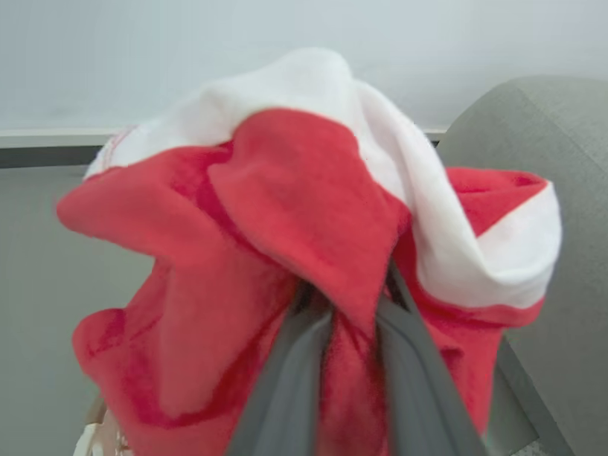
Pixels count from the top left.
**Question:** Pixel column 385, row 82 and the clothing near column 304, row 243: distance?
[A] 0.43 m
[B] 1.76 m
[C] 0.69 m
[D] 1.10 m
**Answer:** [C]

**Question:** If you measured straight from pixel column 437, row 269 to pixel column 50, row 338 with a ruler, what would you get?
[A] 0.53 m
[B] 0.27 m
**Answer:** [A]

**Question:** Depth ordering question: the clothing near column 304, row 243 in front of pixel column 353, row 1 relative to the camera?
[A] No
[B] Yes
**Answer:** [B]

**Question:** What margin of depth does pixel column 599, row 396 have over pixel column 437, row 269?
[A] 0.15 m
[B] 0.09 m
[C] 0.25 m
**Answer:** [C]

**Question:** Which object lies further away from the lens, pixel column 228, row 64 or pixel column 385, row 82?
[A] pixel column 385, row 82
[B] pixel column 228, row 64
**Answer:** [A]

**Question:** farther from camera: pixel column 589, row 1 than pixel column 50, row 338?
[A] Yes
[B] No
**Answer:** [A]

